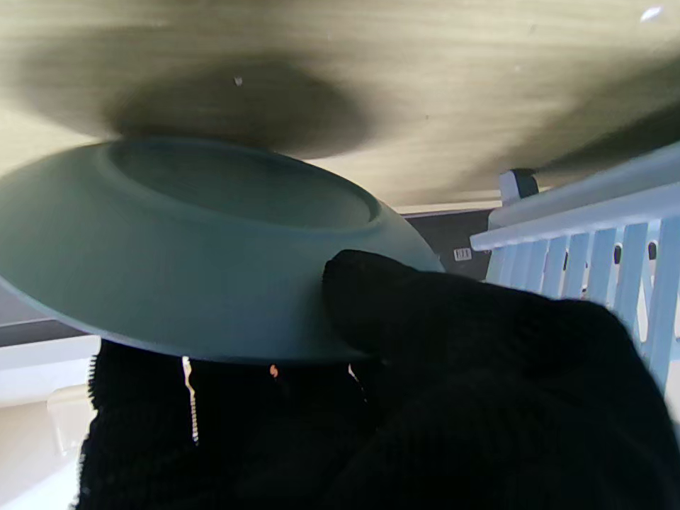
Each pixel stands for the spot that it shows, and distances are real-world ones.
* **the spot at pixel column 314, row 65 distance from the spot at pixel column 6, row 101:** 122 mm
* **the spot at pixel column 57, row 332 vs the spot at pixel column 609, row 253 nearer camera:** the spot at pixel column 609, row 253
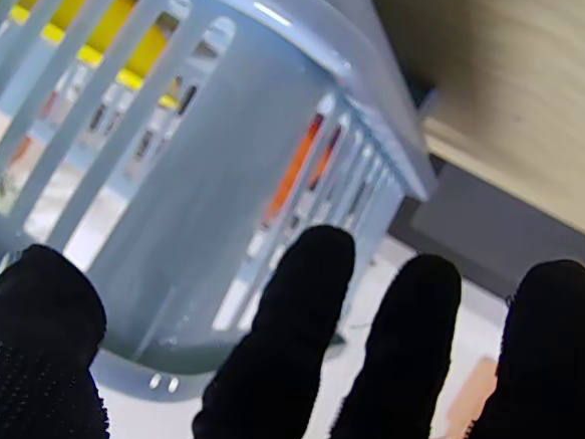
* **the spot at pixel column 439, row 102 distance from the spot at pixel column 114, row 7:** 252 mm
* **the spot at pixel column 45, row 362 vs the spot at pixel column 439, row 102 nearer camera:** the spot at pixel column 45, row 362
